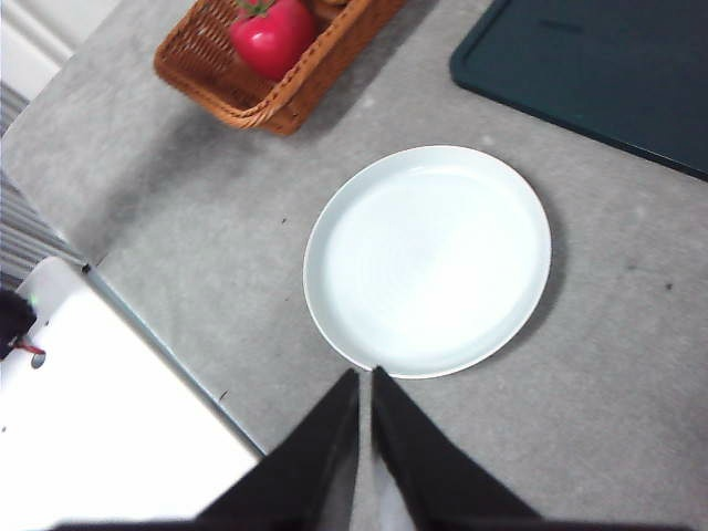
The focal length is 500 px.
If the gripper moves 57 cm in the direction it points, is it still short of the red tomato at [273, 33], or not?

no

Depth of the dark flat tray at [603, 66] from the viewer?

38.6 cm

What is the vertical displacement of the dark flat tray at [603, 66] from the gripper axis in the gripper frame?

up by 7.4 cm

